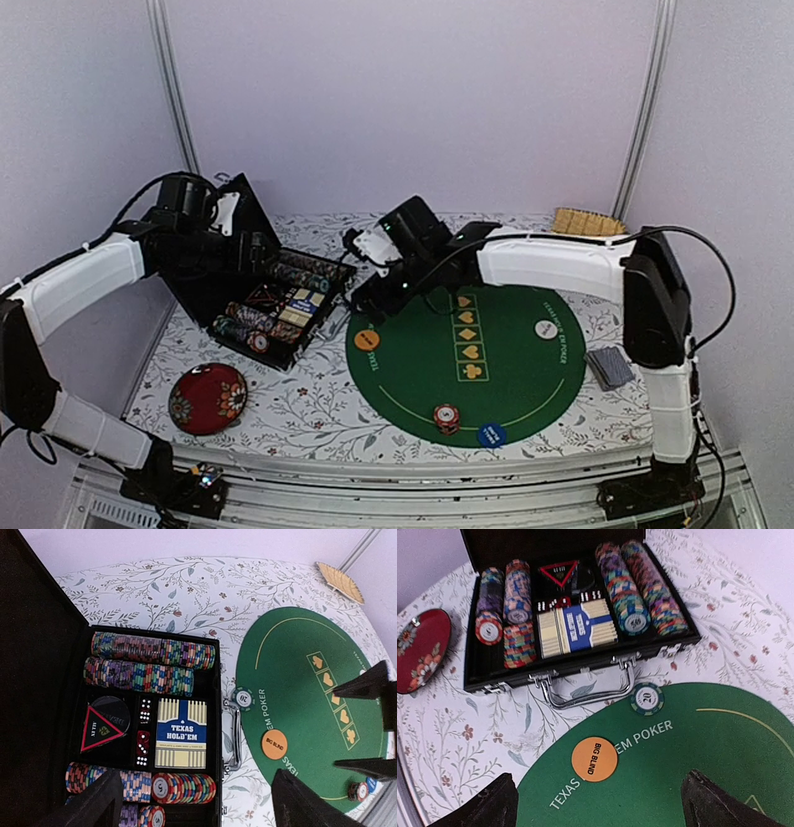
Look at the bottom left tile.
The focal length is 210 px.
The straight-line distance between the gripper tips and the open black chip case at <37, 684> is 21.0 cm.
